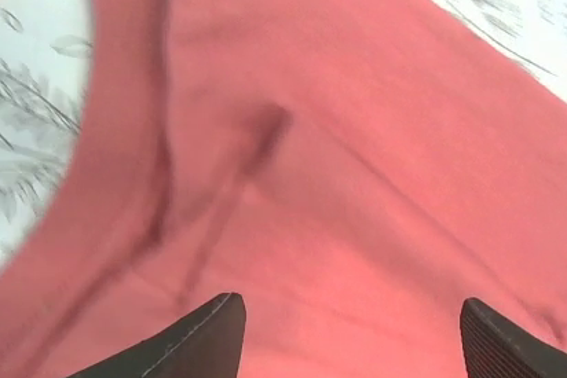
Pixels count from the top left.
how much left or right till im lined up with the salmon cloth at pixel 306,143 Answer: 0.7 in to the left
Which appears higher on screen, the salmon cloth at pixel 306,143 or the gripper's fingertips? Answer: the salmon cloth at pixel 306,143
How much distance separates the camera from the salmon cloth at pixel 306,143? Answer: roughly 8.3 in
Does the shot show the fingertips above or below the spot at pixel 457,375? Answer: above
